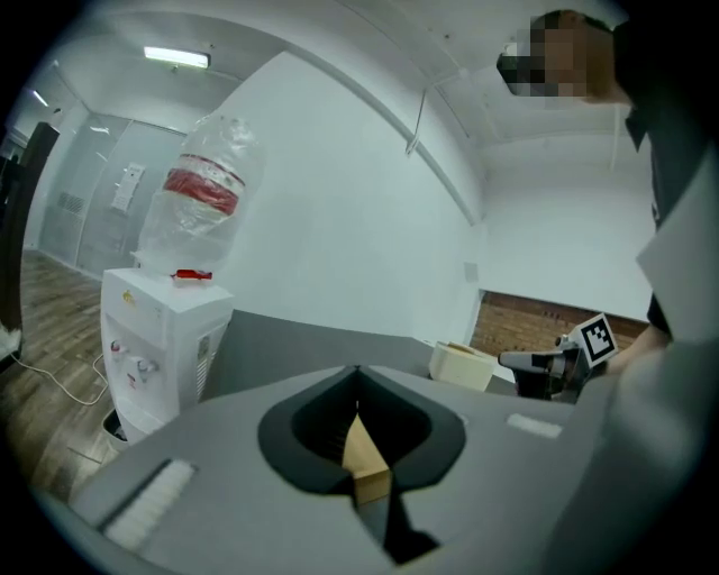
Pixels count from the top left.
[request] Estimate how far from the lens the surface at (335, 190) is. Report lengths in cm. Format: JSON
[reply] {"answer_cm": 70.1}
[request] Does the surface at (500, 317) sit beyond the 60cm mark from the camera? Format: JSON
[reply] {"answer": true}
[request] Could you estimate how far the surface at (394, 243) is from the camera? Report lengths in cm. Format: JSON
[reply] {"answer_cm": 94.0}
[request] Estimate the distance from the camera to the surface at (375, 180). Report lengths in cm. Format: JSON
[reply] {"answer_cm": 80.6}
